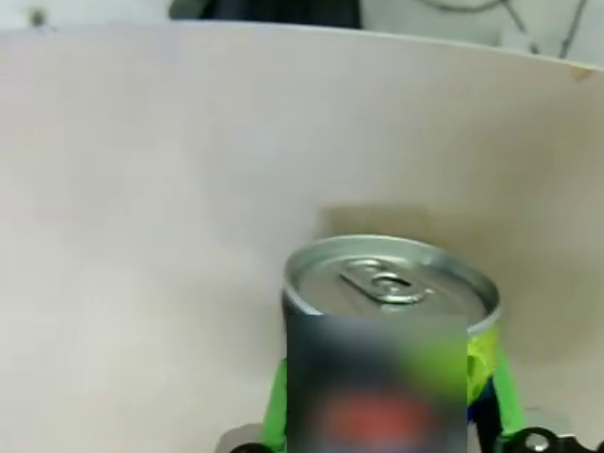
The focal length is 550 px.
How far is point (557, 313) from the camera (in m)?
0.15
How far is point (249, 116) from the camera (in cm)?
13.5
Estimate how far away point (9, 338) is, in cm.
16.5
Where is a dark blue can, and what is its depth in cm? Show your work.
Pixel: (378, 339)
Edge pixels: (287, 401), (468, 403)
Span in pixels = sqrt((468 - 287)^2 + (403 - 401)^2) = 181 px
Real span ≈ 3.5 cm
Distance = focal length * real span / span in pixels = 550 * 3.5 / 181 = 10.6 cm
